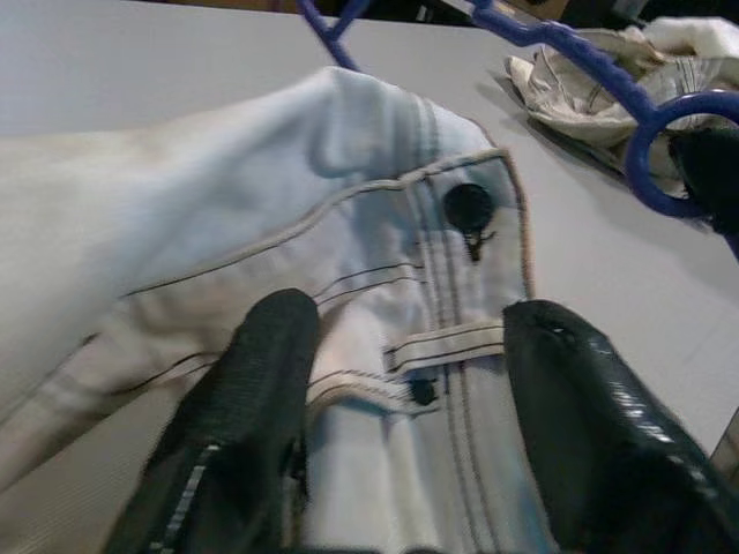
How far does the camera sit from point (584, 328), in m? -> 0.078 m
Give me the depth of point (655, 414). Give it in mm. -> 62 mm
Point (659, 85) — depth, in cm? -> 50.3 cm
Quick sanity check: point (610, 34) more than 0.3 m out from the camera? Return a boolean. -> True
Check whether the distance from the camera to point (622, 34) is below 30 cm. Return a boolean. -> False
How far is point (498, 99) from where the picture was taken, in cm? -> 63.9 cm
